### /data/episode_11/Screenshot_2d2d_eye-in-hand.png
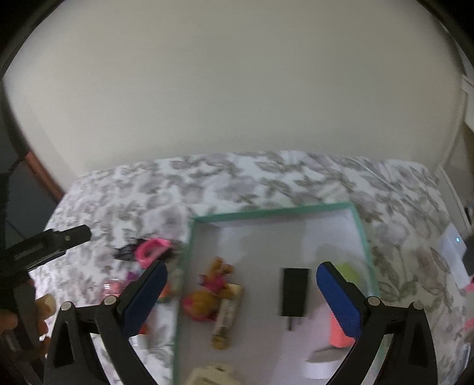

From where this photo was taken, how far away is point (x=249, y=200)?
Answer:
29.6 cm
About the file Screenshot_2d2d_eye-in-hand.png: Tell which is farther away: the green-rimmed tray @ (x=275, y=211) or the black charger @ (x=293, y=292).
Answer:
The green-rimmed tray
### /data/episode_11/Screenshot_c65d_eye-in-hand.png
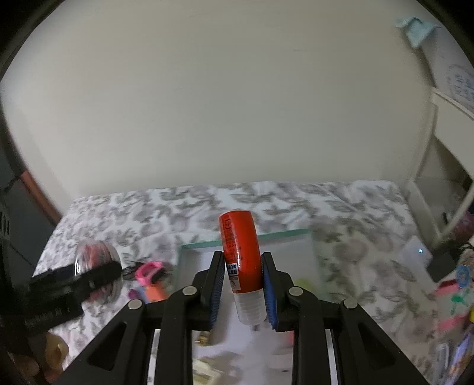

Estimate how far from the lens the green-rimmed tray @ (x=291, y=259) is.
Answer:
28.6 cm
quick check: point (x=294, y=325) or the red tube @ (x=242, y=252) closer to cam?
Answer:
Point (x=294, y=325)
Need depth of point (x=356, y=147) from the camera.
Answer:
33.9 cm
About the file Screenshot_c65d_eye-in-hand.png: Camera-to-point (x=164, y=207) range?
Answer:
43.6 cm
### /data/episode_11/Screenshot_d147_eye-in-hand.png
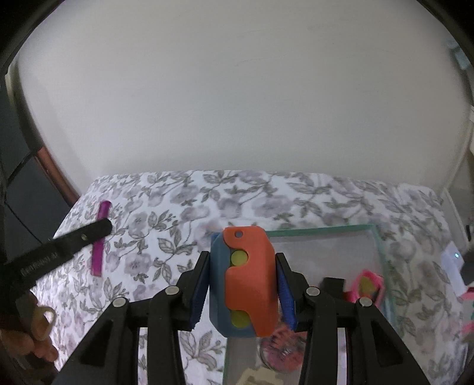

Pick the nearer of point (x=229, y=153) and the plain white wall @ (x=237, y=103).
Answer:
The plain white wall @ (x=237, y=103)
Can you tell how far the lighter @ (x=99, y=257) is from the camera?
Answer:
13.2 cm
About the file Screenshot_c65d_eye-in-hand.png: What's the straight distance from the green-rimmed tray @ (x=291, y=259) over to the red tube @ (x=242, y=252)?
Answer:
20.5 cm
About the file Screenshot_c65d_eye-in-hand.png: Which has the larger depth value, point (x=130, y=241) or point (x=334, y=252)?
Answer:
Point (x=130, y=241)
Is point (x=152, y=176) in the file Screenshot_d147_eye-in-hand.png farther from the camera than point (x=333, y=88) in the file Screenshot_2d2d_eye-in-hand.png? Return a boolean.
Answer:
True
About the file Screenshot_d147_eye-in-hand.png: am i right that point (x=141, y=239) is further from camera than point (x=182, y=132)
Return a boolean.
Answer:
False
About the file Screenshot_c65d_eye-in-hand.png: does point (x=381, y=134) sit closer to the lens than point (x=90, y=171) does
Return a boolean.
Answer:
True
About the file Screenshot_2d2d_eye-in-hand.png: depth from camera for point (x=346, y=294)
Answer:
6.9 cm
